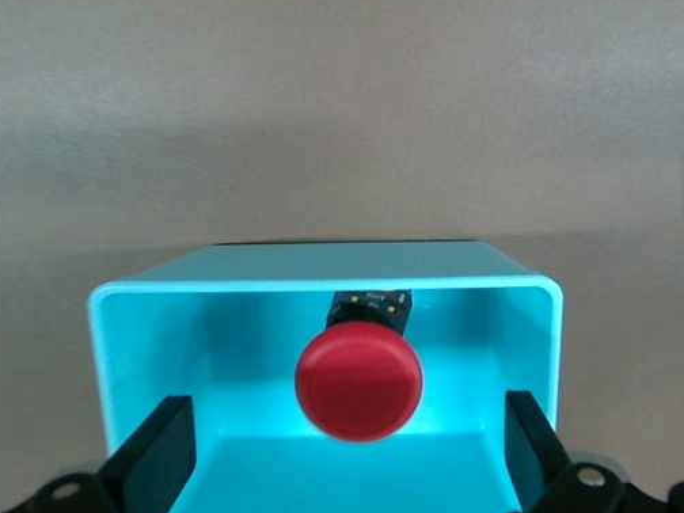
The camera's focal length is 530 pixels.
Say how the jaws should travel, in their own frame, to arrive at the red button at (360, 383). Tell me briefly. Should be 0.3 centimetres right, 1.4 centimetres up and 1.6 centimetres back.
